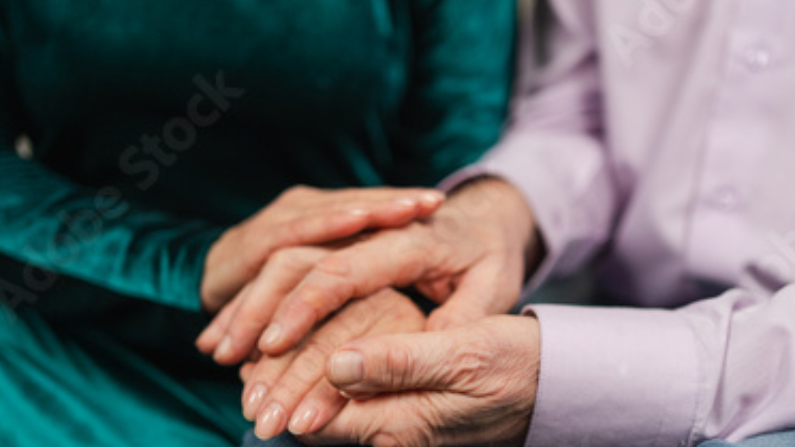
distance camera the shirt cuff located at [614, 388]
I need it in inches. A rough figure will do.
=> 22 inches
